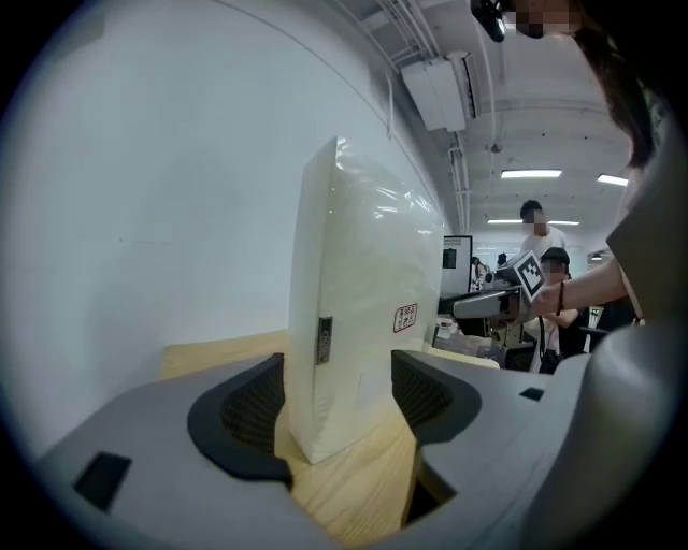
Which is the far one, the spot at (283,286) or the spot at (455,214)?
spot at (455,214)
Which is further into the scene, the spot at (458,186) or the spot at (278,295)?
spot at (458,186)
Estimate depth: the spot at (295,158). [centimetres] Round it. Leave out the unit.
46
